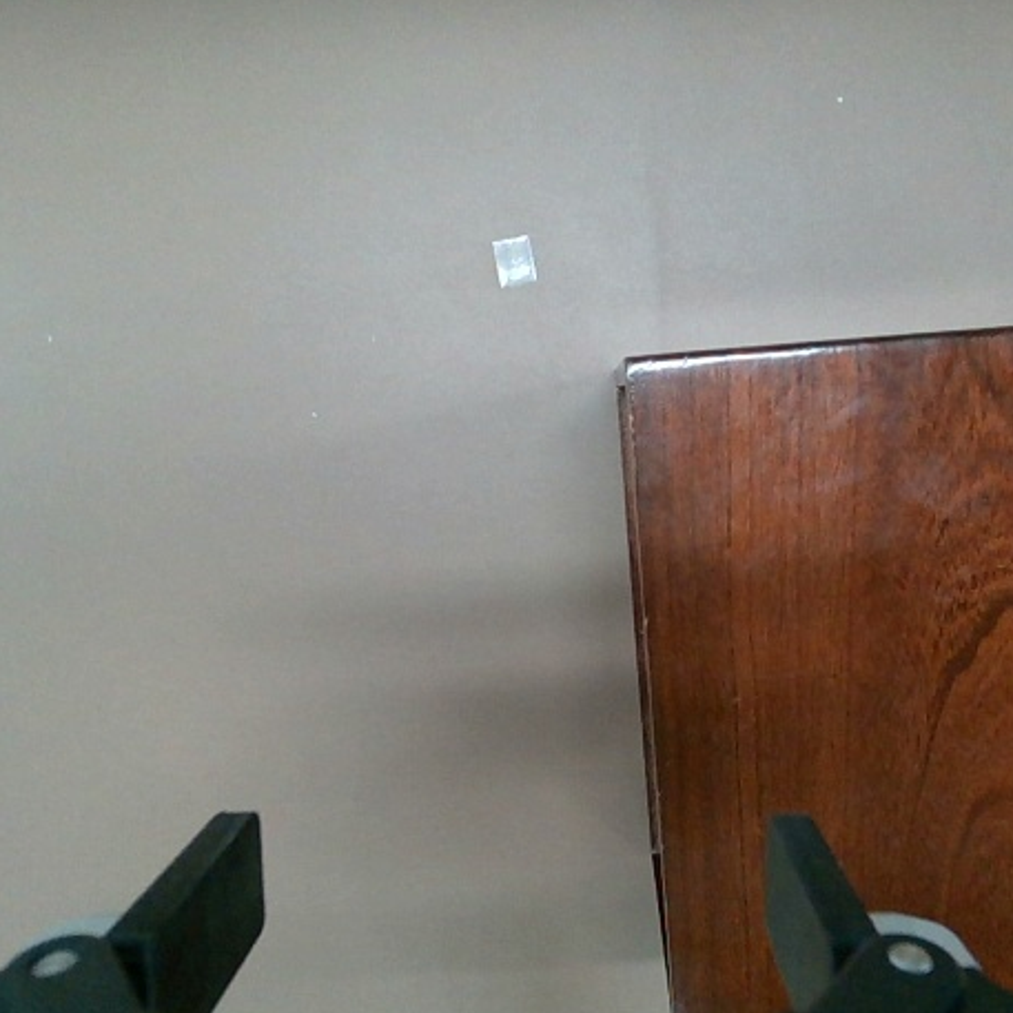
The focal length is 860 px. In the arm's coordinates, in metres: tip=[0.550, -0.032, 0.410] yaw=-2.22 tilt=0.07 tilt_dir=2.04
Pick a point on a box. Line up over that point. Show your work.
Box: pixel (940, 679)
Spot straight below the gripper: (575, 507)
Offset right in the image: about 0.164 m
Offset up in the image: about -0.045 m
Image right, in the arm's axes = (cos(yaw), sin(yaw)) = (cos(-2.22), sin(-2.22)) = (-0.605, -0.797)
Image up, in the arm's axes = (-sin(yaw), cos(yaw)) = (0.797, -0.605)
Move = offset right * image right + offset up * image up = 0.164 * (-0.605, -0.797) + (-0.045) * (0.797, -0.605) = (-0.135, -0.103) m
New position = tip + move = (0.550, -0.032) + (-0.135, -0.103) = (0.415, -0.135) m
Length of the move = sqrt((-0.135)^2 + (-0.103)^2) = 0.170 m
Lined up before the move (within 0.02 m)? 0.170 >= 0.02, so no
